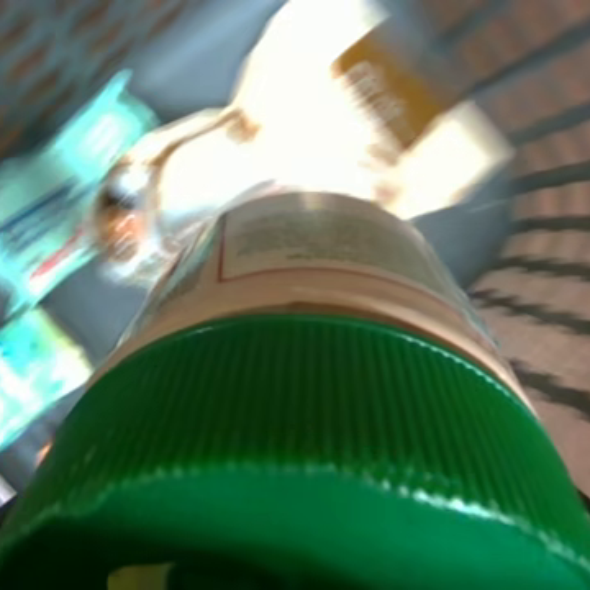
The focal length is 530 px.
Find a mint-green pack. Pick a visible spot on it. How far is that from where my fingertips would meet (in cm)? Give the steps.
Where the fingertips would meet: pixel (262, 484), depth ≈ 9.5 cm
Mint-green pack: pixel (20, 210), depth ≈ 27.8 cm
Ahead = object depth − fingertip depth = 27.8 − 9.5 = 18.3 cm
Right of the fingertips ≈ -12.9 cm
Down from the fingertips ≈ -7.9 cm
Straight-line distance = √(ahead² + right² + down²) = √(18.3² + (-12.9)² + (-7.9)²) = 23.7 cm
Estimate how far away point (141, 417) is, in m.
0.062
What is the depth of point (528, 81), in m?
0.278
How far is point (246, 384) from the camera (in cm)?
6.2
